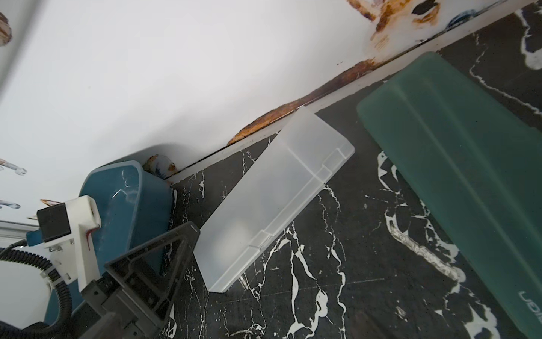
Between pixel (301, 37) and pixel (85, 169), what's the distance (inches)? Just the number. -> 17
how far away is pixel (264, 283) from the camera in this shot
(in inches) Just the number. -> 11
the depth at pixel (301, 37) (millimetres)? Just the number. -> 267
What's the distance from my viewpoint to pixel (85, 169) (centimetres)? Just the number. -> 42
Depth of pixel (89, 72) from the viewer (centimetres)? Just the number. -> 26
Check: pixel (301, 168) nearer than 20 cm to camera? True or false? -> false
